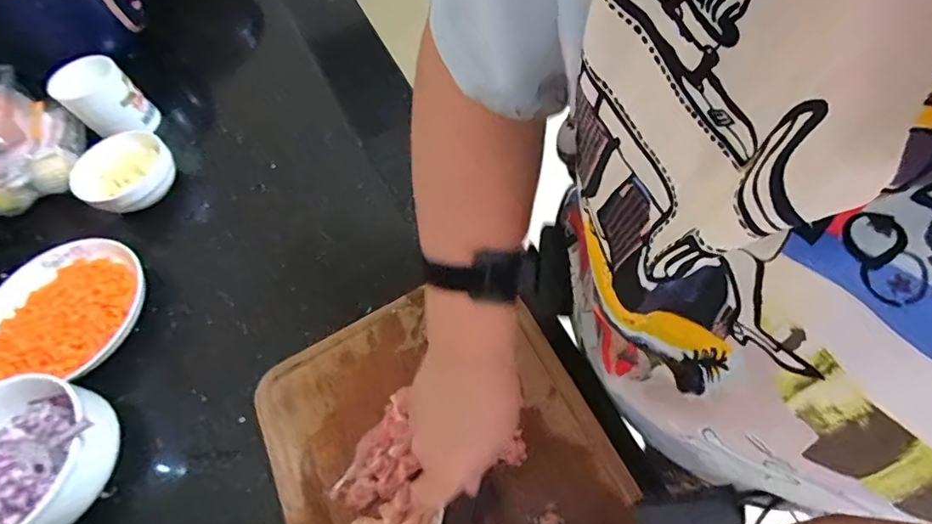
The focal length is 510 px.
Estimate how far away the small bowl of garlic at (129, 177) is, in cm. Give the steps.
Opposite edges: (69, 174), (176, 173)
Physical span ≈ 14.3 cm
Apparent span = √((176 − 69)² + (174 − 173)²) = 107 px
Distance = focal length × physical span ÷ apparent span = 510 × 14.3 ÷ 107 = 68.2 cm
